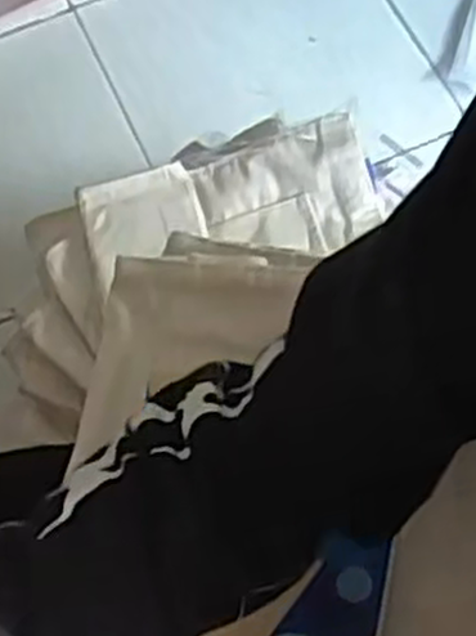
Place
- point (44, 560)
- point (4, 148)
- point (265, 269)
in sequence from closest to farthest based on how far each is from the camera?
1. point (44, 560)
2. point (265, 269)
3. point (4, 148)

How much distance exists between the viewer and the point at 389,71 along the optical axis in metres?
1.31

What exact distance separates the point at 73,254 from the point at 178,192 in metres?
0.10

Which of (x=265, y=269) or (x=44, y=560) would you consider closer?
(x=44, y=560)

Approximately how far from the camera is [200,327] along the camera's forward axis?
55.1 cm

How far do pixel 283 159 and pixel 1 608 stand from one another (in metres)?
0.55

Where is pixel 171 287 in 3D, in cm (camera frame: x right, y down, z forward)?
(-3.7, -1.7, 55.7)

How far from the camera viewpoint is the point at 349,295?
33.5 cm

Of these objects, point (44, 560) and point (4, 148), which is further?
point (4, 148)

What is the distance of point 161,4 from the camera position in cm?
135.9

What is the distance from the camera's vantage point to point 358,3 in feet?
4.41

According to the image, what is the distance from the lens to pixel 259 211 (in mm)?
847

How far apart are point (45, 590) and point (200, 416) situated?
85 mm

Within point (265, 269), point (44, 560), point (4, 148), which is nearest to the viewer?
point (44, 560)

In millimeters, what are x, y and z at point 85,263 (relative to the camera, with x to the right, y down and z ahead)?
(-130, -47, 854)

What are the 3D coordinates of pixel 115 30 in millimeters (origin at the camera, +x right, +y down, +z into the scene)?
(-166, -388, 1344)

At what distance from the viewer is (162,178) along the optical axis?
33.58 inches

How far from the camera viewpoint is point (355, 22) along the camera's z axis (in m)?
1.34

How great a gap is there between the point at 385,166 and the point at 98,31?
433 mm

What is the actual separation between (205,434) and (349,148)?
1.662 feet

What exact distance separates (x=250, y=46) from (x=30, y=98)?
11.81 inches

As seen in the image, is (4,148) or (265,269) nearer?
(265,269)

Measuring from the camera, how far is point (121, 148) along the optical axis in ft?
4.35
